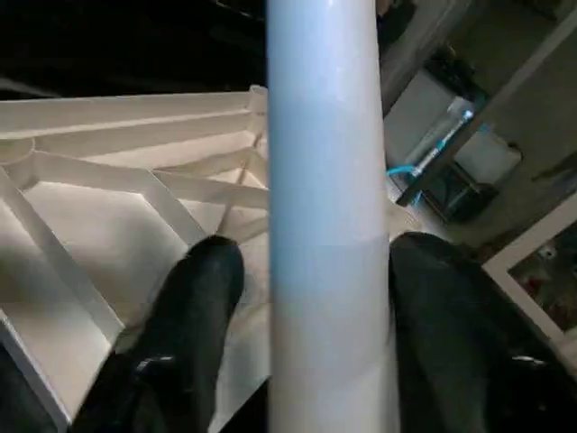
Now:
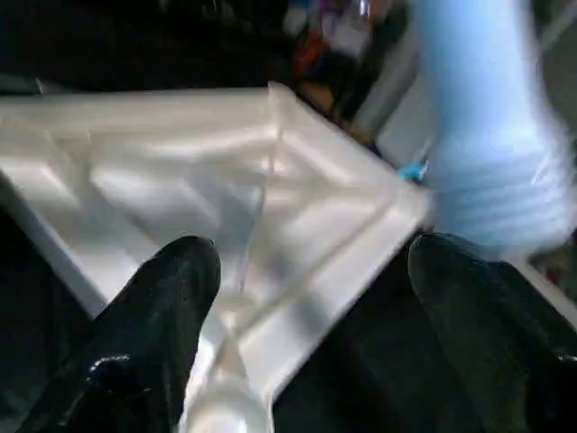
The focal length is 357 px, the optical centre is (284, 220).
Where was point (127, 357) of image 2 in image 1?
on the gripper
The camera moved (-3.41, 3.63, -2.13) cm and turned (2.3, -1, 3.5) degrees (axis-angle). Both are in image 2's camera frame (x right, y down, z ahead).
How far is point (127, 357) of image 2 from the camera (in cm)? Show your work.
In image 1: it moves with the camera, so can't triangulate
Estimated depth ≈ 6.0 cm
